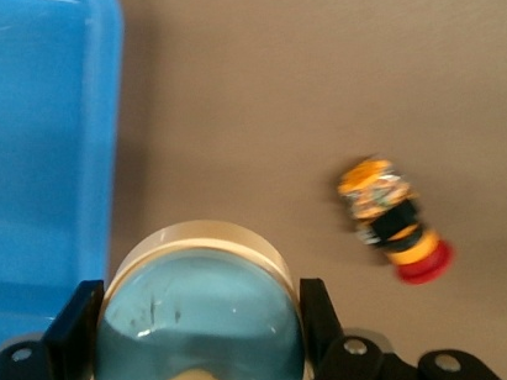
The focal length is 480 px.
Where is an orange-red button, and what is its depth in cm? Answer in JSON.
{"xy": [392, 222], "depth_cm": 28.3}
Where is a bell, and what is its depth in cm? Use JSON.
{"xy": [193, 313], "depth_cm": 11.9}
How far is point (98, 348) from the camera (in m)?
0.129
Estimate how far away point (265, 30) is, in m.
0.285
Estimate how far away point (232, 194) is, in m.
0.309
